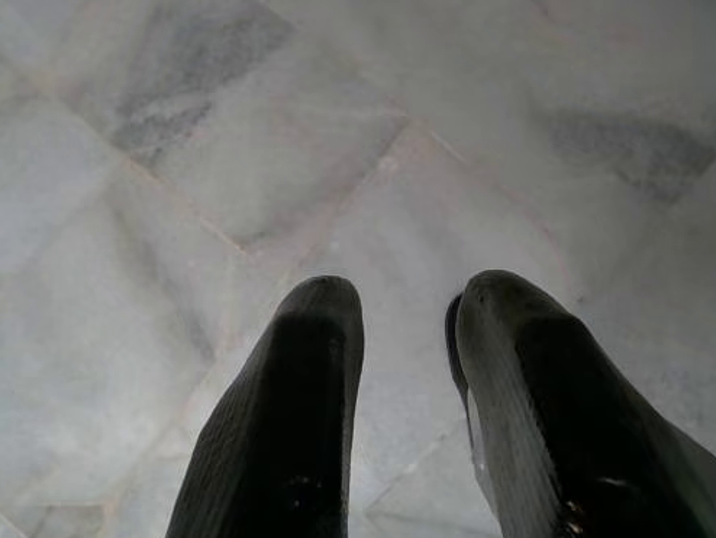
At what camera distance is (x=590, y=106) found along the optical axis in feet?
2.107

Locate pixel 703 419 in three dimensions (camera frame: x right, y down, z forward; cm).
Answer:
(36.7, 16.0, 62.1)

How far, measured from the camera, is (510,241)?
2.148 feet

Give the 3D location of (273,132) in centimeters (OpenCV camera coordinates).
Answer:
(-10.2, -16.3, 70.2)

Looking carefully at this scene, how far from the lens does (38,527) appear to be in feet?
2.484

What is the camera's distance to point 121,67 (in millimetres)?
738

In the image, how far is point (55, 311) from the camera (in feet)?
2.467

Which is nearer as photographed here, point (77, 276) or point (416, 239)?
point (416, 239)

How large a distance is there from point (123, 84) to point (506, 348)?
0.772 m

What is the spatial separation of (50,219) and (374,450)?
0.499 metres

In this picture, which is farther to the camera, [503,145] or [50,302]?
[50,302]

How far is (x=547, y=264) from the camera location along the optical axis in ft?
2.128

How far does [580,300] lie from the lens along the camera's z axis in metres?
0.643

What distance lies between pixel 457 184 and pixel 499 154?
58 mm

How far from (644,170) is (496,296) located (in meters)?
0.629

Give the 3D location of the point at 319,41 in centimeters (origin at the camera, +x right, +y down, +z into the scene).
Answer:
(-4.6, -27.1, 69.2)

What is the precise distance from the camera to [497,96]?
65.8 centimetres

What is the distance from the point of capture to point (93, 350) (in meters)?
0.743

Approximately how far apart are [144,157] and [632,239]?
583 millimetres

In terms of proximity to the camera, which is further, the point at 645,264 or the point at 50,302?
the point at 50,302

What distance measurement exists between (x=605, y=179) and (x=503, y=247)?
5.23 inches
